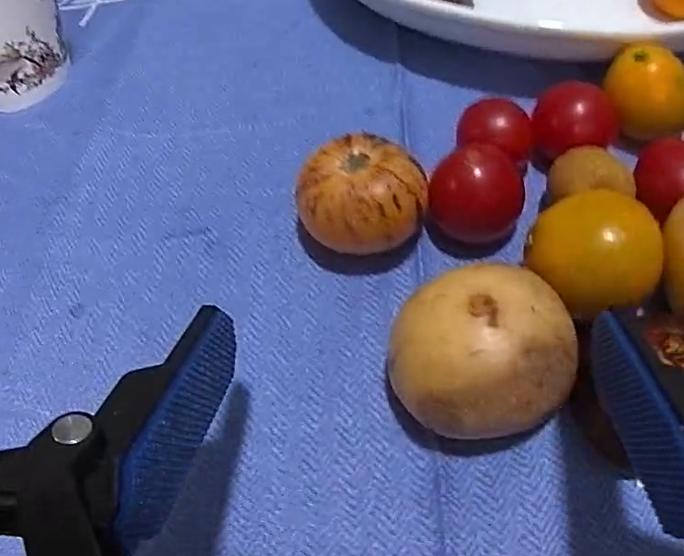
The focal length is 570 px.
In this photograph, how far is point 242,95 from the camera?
23.2 centimetres

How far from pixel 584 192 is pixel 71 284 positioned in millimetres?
163

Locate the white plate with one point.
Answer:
(541, 23)

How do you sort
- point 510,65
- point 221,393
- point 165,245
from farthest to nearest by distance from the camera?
point 510,65, point 165,245, point 221,393

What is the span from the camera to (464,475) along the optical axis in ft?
0.438

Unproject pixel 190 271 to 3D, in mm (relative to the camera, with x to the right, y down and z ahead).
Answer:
(-49, -1, 179)

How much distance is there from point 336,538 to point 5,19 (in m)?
0.247

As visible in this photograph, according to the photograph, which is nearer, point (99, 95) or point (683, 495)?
point (683, 495)

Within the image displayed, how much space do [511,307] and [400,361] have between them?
0.027 metres

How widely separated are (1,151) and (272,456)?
0.192m

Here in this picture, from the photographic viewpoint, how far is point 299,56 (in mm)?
246

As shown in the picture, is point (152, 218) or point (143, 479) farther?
point (152, 218)

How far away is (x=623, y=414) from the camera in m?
0.093

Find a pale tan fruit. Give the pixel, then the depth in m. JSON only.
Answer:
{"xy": [481, 349], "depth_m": 0.118}

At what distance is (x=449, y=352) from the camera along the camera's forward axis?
119 millimetres

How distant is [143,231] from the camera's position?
191 millimetres

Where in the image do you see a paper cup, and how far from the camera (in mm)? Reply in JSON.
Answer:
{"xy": [0, 14], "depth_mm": 206}

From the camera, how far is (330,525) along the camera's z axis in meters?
0.129

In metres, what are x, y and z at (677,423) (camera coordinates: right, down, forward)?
(0.048, 0.024, 0.073)

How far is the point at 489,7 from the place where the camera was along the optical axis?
0.251m
